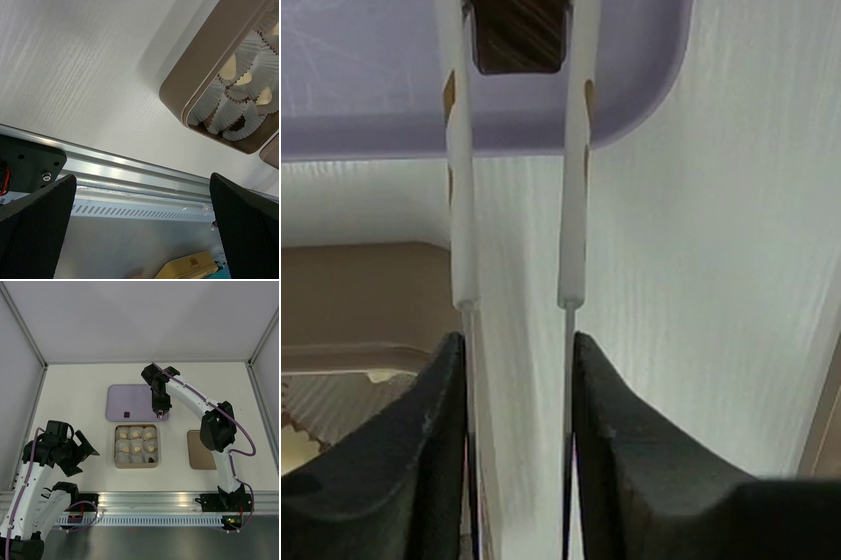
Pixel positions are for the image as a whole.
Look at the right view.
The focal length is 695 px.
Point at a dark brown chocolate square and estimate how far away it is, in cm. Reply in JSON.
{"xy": [519, 16], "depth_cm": 18.2}
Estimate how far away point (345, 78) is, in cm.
20.4
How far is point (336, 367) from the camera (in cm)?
19.4
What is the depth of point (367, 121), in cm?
21.1
